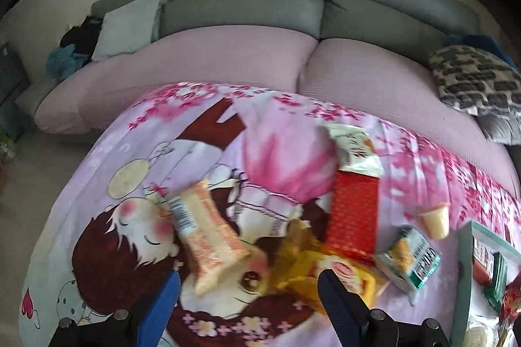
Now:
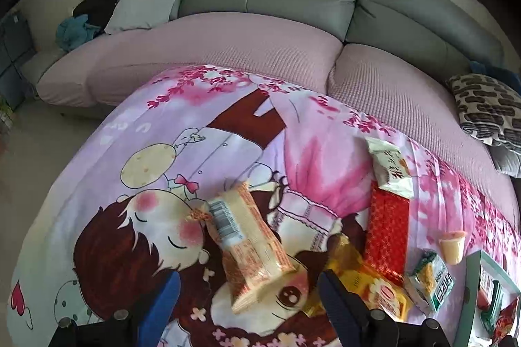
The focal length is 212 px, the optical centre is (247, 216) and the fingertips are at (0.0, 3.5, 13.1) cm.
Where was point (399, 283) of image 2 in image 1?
[369, 262]
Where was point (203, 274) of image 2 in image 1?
[173, 265]
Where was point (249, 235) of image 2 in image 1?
[201, 225]
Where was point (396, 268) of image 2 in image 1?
[364, 247]
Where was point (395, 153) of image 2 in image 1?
[358, 135]
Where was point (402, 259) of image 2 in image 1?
[371, 237]
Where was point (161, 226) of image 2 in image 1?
[139, 227]
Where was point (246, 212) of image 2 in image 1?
[199, 206]
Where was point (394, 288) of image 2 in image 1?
[354, 265]
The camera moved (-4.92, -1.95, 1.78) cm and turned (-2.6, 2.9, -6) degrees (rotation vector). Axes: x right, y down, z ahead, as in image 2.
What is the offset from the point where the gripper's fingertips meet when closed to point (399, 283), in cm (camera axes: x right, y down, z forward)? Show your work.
In image 1: (369, 262)
Lens distortion: too large to triangulate
Estimated depth ≈ 16.5 cm
Right of the camera ≈ 15.2 cm
Down from the camera ≈ 6.7 cm
Offset = (right, down, depth) - fingertips = (15.2, 6.7, 16.5) - (0.0, 3.5, 13.1) = (15.2, 3.2, 3.4) cm
If I closed now, would that point be between the fingertips? no
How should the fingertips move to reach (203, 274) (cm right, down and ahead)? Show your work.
In image 1: (173, 265)
Lens distortion: too large to triangulate
Estimated depth ≈ 18.0 cm
Right of the camera ≈ -3.9 cm
Down from the camera ≈ 5.1 cm
Offset = (right, down, depth) - fingertips = (-3.9, 5.1, 18.0) - (0.0, 3.5, 13.1) = (-3.9, 1.6, 4.9) cm
If I closed now, would that point be between the fingertips? no
